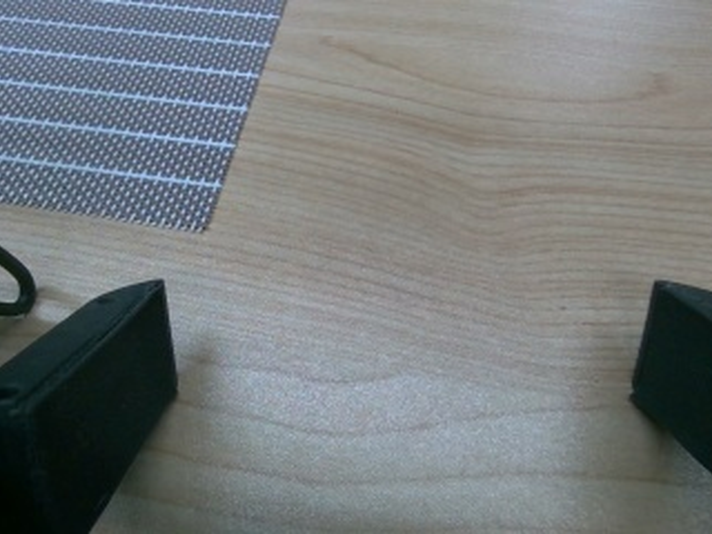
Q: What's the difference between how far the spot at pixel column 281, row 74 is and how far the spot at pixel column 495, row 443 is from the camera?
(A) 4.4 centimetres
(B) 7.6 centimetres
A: (A)
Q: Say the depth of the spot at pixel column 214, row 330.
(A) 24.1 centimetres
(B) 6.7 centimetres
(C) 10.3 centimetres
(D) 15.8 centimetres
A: (C)
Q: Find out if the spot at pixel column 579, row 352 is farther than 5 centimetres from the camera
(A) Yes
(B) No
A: (A)
